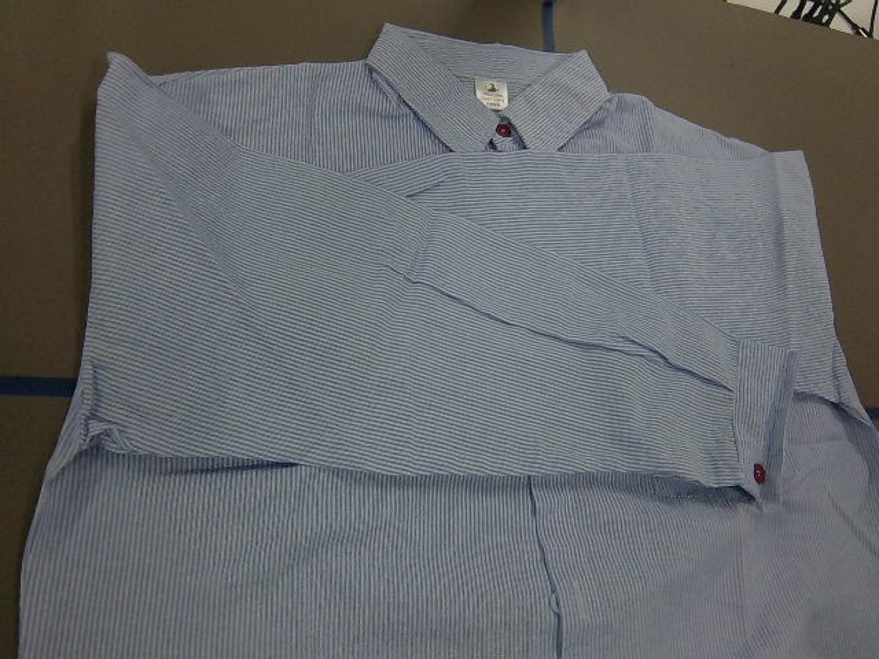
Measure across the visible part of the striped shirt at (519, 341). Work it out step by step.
Real span ≈ 51.6 cm
Edge pixels: (84, 341), (837, 341)
Span in the image = 837 − 84 = 753 px
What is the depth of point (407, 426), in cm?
37.3
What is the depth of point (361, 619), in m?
0.338
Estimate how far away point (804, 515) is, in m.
0.433
